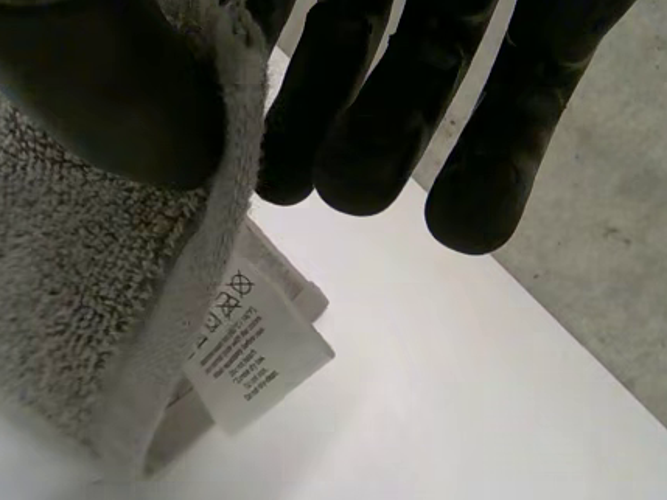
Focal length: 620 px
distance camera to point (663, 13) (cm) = 59.4
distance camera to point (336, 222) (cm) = 52.7
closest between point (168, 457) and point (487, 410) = point (168, 457)
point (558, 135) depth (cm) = 65.7
